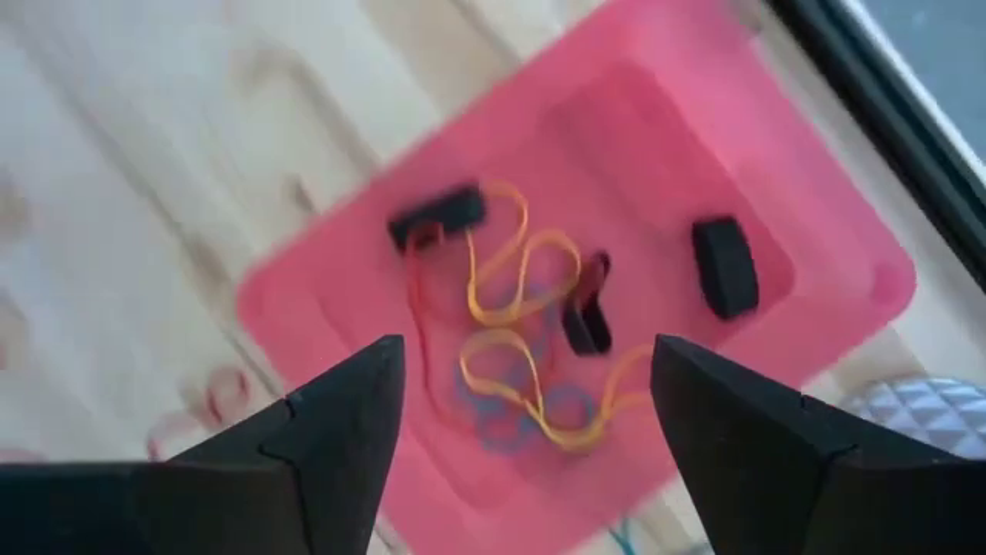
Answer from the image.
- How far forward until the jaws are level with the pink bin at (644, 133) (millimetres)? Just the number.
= 201
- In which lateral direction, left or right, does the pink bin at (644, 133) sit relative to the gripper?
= right
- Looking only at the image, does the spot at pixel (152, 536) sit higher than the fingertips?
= no
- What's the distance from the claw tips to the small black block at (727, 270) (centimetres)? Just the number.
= 19.5
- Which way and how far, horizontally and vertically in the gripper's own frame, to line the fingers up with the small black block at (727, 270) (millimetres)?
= 115 to the right and 34 down
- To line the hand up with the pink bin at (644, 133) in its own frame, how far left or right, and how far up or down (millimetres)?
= 77 to the right and 32 up
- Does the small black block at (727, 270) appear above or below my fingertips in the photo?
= above
